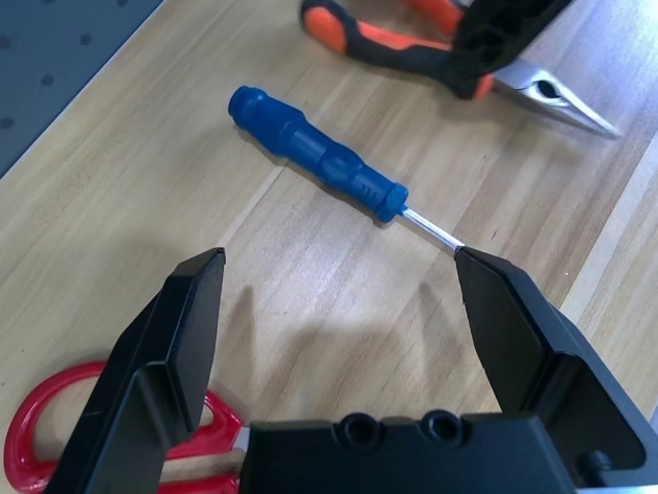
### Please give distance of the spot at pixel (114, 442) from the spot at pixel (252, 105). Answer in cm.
Around 15.3 centimetres

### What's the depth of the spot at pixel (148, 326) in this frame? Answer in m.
Around 0.086 metres

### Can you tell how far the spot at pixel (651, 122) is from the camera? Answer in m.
Around 0.190 metres

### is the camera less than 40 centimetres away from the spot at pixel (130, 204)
Yes

